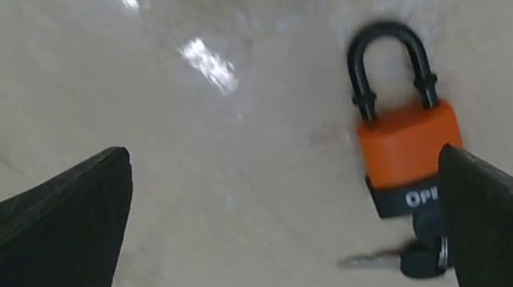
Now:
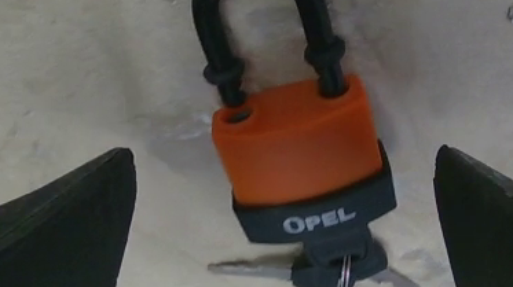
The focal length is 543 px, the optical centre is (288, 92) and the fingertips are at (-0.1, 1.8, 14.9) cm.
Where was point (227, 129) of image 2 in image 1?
[366, 134]
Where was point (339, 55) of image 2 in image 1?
[433, 82]
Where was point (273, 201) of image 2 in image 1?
[396, 182]
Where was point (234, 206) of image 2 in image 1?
[370, 189]
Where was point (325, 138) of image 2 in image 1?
[427, 136]
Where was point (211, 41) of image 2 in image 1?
[358, 77]
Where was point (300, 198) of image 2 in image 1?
[414, 179]
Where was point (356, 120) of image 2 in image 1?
[446, 124]
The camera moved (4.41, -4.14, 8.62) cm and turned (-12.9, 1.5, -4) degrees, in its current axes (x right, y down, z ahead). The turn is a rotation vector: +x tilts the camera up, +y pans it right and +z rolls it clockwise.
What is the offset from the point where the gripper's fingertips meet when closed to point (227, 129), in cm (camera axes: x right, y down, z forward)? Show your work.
Same point in image 1: (366, 134)
Lens distortion: small
Without the rotation = (366, 134) rotated by (12.9, -1.5, 4) degrees = (353, 16)
Shift in x = 353 − 227 = 126 px
Pixels from centre = 353 − 288 = 65 px
Depth = (focal length × move right − pixels from centre × move ahead) ÷ shift = (543 × 4.41 − 65 × 8.62) ÷ 126 = (2394.63 − 560.3) ÷ 126 = 1834.33 ÷ 126 = 14.6 cm
Right of the camera = (x − centre x) × depth ÷ focal length = (227 − 288) × 14.6 ÷ 543 = -1.6 cm
Down from the camera = (y − centre y) × depth ÷ focal length = (129 − 92) × 14.6 ÷ 543 = 1.0 cm
From the fingertips = (right, down, depth) − fingertips = (-1.6, 1.0, 14.6) − (-0.1, 1.8, 14.9) = (-1.5, -0.8, -0.3) cm
Between the fingers? yes
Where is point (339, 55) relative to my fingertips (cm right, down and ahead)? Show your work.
Same point in image 1: (433, 82)
Lens distortion: small
Without the rotation = (433, 82) rotated by (12.9, -1.5, 4) degrees = (426, -32)
Shift in x = 426 − 339 = 87 px
Pixels from centre = 426 − 288 = 138 px
Depth = (focal length × move right − pixels from centre × move ahead) ÷ shift = (543 × 4.41 − 138 × 8.62) ÷ 87 = (2394.63 − 1189.56) ÷ 87 = 1205.07 ÷ 87 = 13.9 cm
Right of the camera = (x − centre x) × depth ÷ focal length = (339 − 288) × 13.9 ÷ 543 = 1.3 cm
Down from the camera = (y − centre y) × depth ÷ focal length = (55 − 92) × 13.9 ÷ 543 = -0.9 cm
From the fingertips = (right, down, depth) − fingertips = (1.3, -0.9, 13.9) − (-0.1, 1.8, 14.9) = (1.4, -2.7, -1.0) cm
Between the fingers? no
